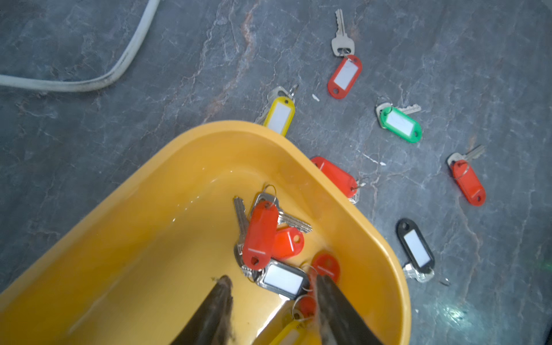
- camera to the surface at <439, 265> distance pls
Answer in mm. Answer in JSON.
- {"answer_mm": 185}
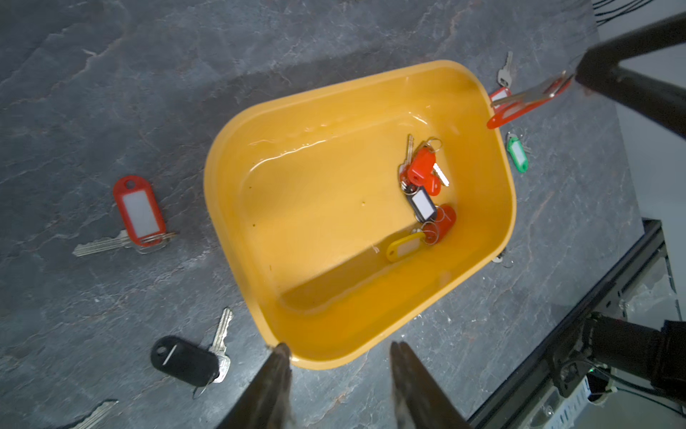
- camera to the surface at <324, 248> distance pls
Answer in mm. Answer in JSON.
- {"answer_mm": 220}
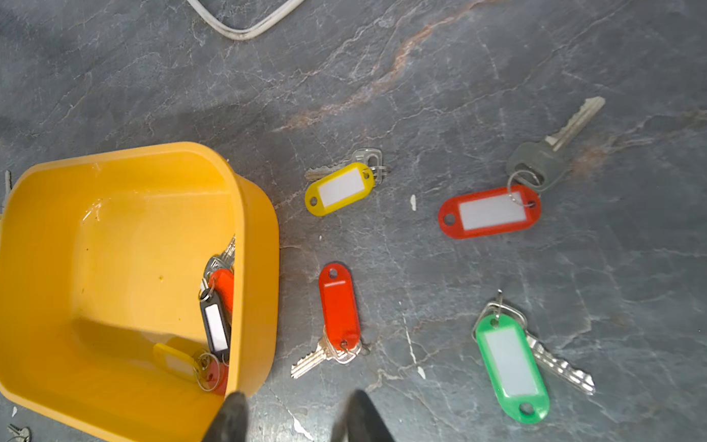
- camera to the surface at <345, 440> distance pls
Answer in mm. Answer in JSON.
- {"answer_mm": 213}
